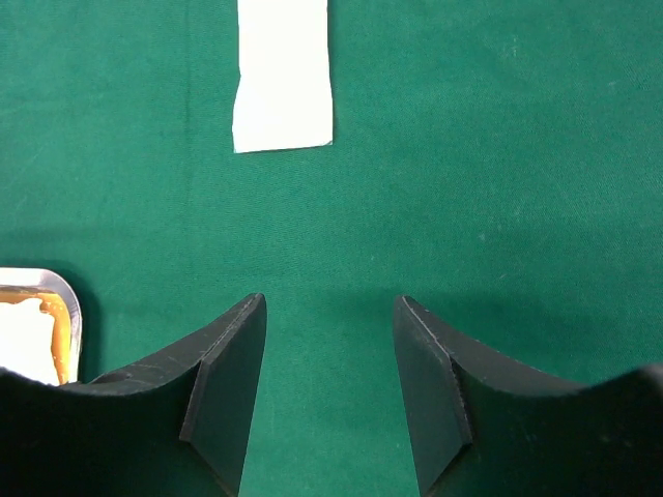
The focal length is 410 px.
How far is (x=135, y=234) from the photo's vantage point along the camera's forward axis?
10.17 inches

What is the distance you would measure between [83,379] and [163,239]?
11.1 cm

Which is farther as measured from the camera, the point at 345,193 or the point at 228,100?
the point at 228,100

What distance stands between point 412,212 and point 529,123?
6.8cm

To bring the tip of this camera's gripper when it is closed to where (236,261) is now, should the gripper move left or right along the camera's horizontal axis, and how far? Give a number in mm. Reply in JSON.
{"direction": "left", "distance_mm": 51}

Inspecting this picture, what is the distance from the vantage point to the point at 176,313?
9.77 inches

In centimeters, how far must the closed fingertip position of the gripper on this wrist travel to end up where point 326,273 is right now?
7.0

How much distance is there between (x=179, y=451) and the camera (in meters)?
0.070

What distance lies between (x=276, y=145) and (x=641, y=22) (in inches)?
7.05

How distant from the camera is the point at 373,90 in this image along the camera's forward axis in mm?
213

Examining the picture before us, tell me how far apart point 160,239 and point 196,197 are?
37 millimetres

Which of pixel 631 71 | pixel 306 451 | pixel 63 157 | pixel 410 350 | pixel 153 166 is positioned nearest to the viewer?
pixel 410 350

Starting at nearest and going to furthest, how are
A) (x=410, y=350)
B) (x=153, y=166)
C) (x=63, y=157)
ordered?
1. (x=410, y=350)
2. (x=153, y=166)
3. (x=63, y=157)

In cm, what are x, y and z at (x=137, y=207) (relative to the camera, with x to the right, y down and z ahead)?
(-12.2, -2.5, 25.8)

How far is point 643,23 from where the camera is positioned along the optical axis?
0.579 feet

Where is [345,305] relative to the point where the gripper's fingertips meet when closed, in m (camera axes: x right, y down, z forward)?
(0.011, 0.012, 0.067)

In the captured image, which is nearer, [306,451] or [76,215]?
[306,451]

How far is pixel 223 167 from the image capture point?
239mm

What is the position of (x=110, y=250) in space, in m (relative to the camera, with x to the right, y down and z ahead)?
(-0.143, 0.002, 0.264)

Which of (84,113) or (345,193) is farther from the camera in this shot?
(84,113)

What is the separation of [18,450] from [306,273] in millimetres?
184

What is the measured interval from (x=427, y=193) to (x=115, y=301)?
206 millimetres

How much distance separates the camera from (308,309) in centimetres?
22.2

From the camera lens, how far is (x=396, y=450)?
20.7 cm

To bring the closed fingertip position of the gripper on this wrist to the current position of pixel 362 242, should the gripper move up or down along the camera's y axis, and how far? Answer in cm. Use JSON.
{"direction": "up", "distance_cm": 2.1}

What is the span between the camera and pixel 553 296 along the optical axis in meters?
0.186

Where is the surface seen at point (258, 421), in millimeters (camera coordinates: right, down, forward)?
(-40, 99, 231)
